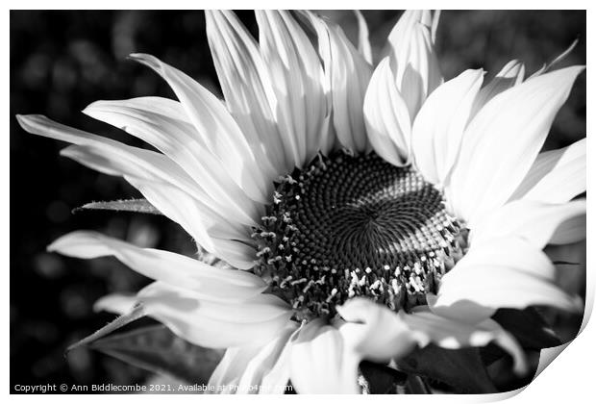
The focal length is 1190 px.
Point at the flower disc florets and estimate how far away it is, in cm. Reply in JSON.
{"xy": [355, 235], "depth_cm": 40.0}
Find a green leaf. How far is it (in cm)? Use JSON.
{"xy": [161, 353], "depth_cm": 37.0}
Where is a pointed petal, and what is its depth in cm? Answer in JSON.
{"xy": [125, 160], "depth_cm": 36.9}
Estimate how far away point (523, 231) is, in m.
0.35
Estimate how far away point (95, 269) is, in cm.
52.9
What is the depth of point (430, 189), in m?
0.41
